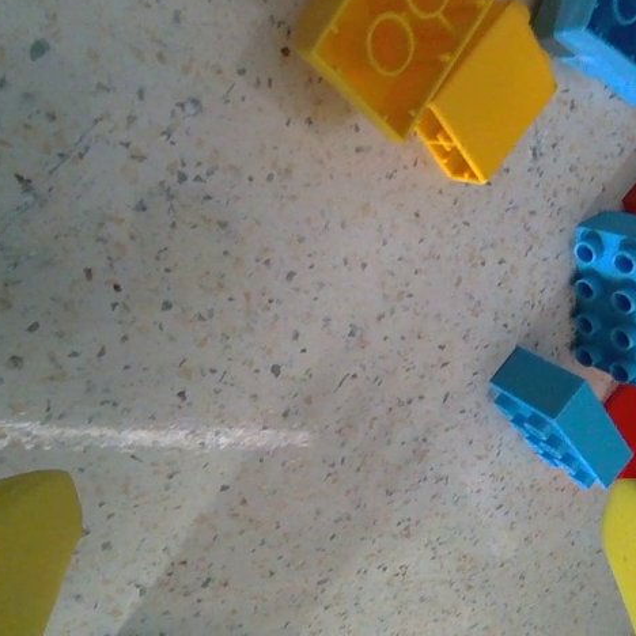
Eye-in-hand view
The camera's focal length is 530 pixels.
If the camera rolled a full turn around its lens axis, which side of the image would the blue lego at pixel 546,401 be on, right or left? Right
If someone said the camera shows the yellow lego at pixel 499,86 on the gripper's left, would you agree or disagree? Disagree
